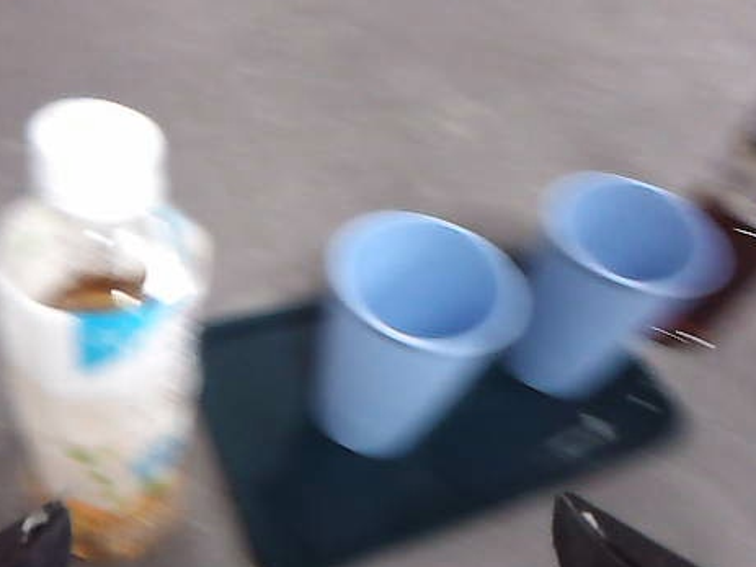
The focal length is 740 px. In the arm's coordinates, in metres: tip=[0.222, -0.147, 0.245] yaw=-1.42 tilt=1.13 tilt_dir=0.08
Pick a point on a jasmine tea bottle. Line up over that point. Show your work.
Jasmine tea bottle: at (98, 342)
Where the gripper would land: below the image
Error right in the image ≈ -0.057 m
Error up in the image ≈ 0.086 m
Image right, in the arm's axes = (cos(yaw), sin(yaw)) = (cos(-1.42), sin(-1.42)) = (0.150, -0.989)
Image up, in the arm's axes = (-sin(yaw), cos(yaw)) = (0.989, 0.150)
Move = error right · image right + error up · image up = -0.057 · (0.150, -0.989) + 0.086 · (0.989, 0.150) = (0.077, 0.069) m
New position = tip + move = (0.222, -0.147) + (0.077, 0.069) = (0.299, -0.078) m
Distance to move = √(0.077² + 0.069²) = 0.103 m
Lined up to begin with (within 0.02 m)? 0.103 ≥ 0.02, so no
